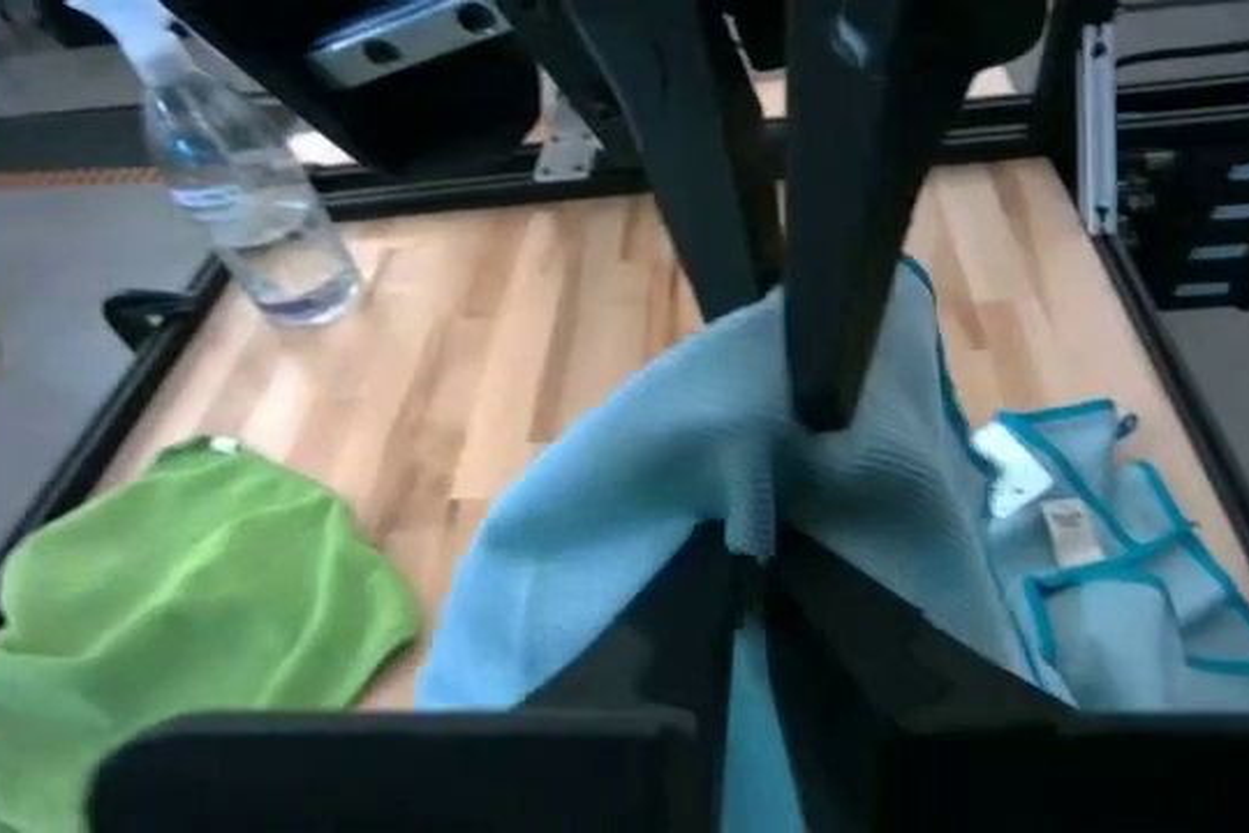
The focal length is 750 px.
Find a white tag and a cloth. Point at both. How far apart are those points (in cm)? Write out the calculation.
White tag: pixel (1067, 512), depth ≈ 39.4 cm
Cloth: pixel (202, 598), depth ≈ 41.8 cm
Gap across the image ≈ 47.6 cm
Depth gap = 41.8 - 39.4 = 2.4 cm
Total distance = √(gap across the image² + depth gap²) = √(47.6² + 2.4²) = 47.7 cm
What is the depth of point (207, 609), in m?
0.417
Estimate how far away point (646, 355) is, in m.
0.544
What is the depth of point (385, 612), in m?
0.423
